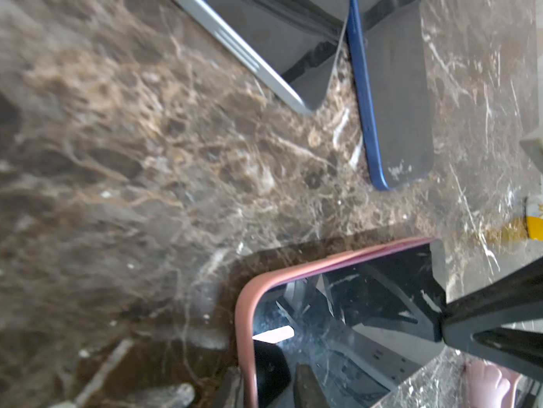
To slide the blue-edged phone at (384, 25) toward the centre of the photo, which side of it should you push on, right or left?
right
To slide the blue-edged phone at (384, 25) away from the centre of the photo, which side of it should you push on, left or right?
left
